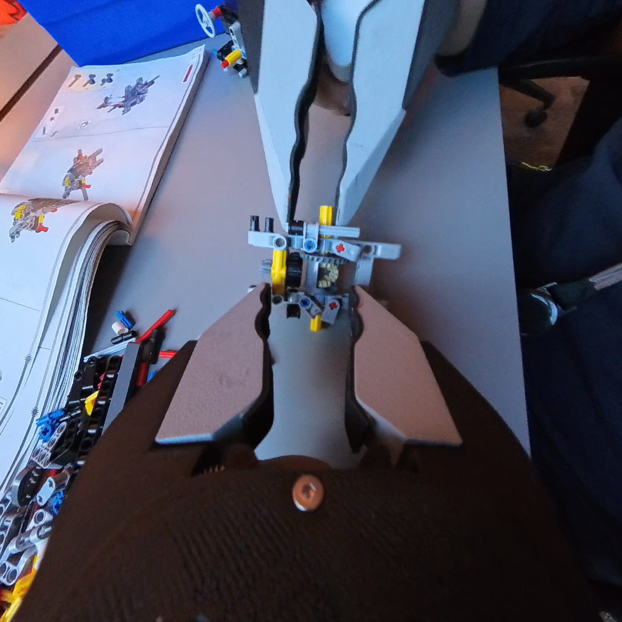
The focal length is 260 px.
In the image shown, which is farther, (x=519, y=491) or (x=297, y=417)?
(x=297, y=417)

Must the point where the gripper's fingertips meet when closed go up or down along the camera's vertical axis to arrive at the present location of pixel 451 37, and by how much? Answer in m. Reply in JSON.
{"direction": "up", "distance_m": 0.195}

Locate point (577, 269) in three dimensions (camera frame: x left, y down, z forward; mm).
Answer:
(-163, -26, 160)

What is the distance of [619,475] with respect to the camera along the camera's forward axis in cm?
15.3

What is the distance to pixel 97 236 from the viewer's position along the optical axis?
0.194 metres

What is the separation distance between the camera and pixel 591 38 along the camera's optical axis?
0.241 m

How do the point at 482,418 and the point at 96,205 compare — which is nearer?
the point at 482,418

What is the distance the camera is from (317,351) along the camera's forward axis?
16.3 cm

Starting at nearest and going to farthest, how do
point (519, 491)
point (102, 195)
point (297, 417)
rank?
point (519, 491) < point (297, 417) < point (102, 195)

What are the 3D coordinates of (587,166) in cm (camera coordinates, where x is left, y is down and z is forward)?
(-19.0, -9.9, 17.9)

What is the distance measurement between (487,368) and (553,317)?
0.059 m

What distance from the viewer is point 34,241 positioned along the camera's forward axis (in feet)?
0.607

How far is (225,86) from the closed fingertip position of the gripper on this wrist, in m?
0.281

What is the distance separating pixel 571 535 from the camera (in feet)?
0.637

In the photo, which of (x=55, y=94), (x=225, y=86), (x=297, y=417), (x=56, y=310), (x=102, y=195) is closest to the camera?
(x=297, y=417)

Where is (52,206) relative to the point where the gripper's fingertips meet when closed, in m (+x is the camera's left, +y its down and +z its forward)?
(0.194, -0.064, 0.043)

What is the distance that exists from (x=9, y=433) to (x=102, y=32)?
1.448ft

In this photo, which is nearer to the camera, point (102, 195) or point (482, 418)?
point (482, 418)

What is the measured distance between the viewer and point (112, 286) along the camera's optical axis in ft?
0.683

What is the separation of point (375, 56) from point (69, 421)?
261mm

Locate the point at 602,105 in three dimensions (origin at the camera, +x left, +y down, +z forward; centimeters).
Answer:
(-34.4, -24.3, 30.8)

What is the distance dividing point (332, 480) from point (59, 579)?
1.87 inches

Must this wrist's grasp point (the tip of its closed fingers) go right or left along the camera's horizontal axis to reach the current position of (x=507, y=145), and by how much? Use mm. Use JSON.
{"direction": "right", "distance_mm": 770}

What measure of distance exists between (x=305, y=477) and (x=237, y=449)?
0.057ft

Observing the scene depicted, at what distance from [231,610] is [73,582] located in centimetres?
2.7

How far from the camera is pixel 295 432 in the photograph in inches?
5.82

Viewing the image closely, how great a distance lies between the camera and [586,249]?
157 millimetres
